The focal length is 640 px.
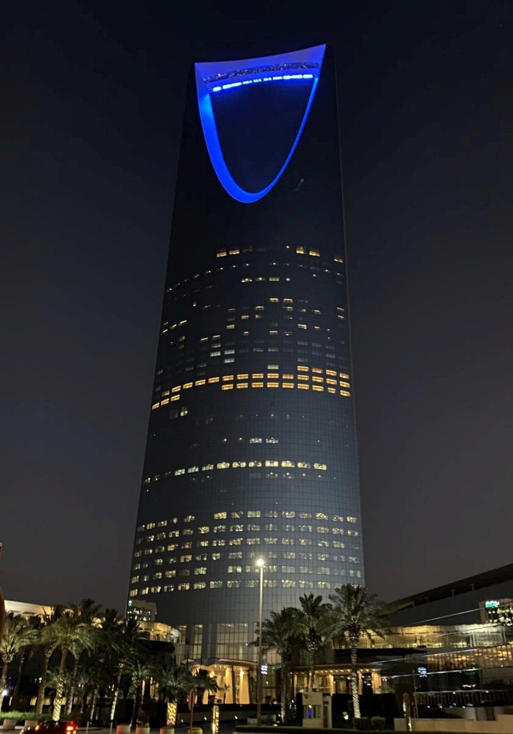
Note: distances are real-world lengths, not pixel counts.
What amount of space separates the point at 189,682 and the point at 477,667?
106 ft

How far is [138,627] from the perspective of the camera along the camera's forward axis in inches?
2982

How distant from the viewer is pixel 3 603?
10.1m

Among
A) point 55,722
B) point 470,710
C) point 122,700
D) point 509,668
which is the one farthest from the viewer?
point 122,700

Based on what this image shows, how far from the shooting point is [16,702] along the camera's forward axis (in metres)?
68.1

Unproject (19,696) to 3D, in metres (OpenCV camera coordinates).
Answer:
(-26.27, 36.62, 70.62)

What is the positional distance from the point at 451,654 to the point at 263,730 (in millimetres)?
36960

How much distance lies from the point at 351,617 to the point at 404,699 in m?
17.4

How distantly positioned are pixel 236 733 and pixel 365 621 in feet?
71.3

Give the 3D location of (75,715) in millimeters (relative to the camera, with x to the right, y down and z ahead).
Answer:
(-17436, 33493, 61156)

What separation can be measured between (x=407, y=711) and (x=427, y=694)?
1293 inches

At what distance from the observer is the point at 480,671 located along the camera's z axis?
67.0 meters

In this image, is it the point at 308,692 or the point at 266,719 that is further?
the point at 266,719

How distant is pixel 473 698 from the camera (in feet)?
216

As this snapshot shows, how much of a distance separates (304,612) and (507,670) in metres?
23.5

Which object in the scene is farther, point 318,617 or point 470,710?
point 318,617

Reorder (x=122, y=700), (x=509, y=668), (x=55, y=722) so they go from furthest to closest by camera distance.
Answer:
(x=122, y=700)
(x=509, y=668)
(x=55, y=722)

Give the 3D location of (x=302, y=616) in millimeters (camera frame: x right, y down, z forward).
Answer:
(5240, 28533, 72562)

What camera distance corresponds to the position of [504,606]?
74125 mm

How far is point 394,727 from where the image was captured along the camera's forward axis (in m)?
51.4

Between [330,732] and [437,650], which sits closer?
[330,732]

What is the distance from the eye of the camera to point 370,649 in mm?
79062

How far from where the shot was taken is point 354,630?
203ft
